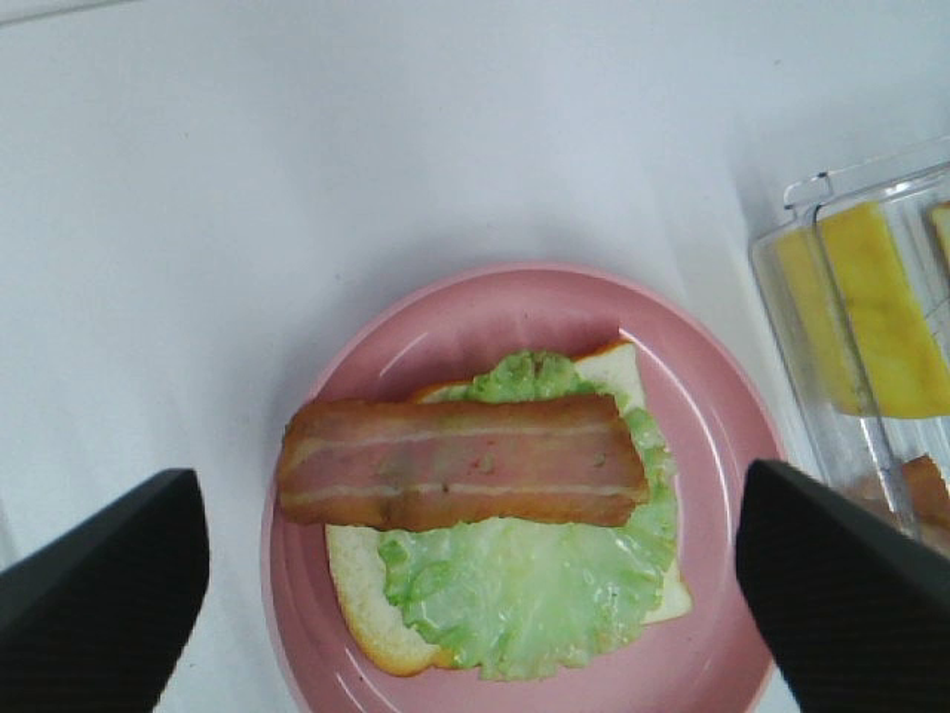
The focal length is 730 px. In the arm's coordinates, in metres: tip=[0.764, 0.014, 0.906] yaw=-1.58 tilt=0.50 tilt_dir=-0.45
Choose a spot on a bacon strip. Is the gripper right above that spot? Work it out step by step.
Bacon strip: pixel (388, 467)
Going straight down, the gripper lands at: (371, 445)
Gap right in the picture ≈ 0.006 m
Gap up in the picture ≈ -0.007 m
Picture right, in the arm's axes = (cos(yaw), sin(yaw)) = (cos(-1.58), sin(-1.58)) = (-0.009, -1.000)
Picture up, in the arm's axes = (-sin(yaw), cos(yaw)) = (1.000, -0.009)
Move = gap right * picture right + gap up * picture up = 0.006 * (-0.009, -1.000) + (-0.007) * (1.000, -0.009) = (-0.007, -0.006) m
Target = tip + move = (0.764, 0.014) + (-0.007, -0.006) = (0.757, 0.008) m
Length of the move = sqrt((-0.007)^2 + (-0.006)^2) = 0.009 m
Lined up (within 0.02 m)? 0.009 < 0.02, so yes
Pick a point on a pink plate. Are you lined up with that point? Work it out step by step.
Pink plate: pixel (704, 661)
Going straight down, the gripper lands at: (371, 445)
Gap right in the picture ≈ 0.141 m
Gap up in the picture ≈ -0.089 m
Picture right, in the arm's axes = (cos(yaw), sin(yaw)) = (cos(-1.58), sin(-1.58)) = (-0.009, -1.000)
Picture up, in the arm's axes = (-sin(yaw), cos(yaw)) = (1.000, -0.009)
Move = gap right * picture right + gap up * picture up = 0.141 * (-0.009, -1.000) + (-0.089) * (1.000, -0.009) = (-0.090, -0.140) m
Target = tip + move = (0.764, 0.014) + (-0.090, -0.140) = (0.674, -0.126) m
Length of the move = sqrt((-0.090)^2 + (-0.140)^2) = 0.166 m
Lined up (within 0.02 m)? 0.166 >= 0.02, so no
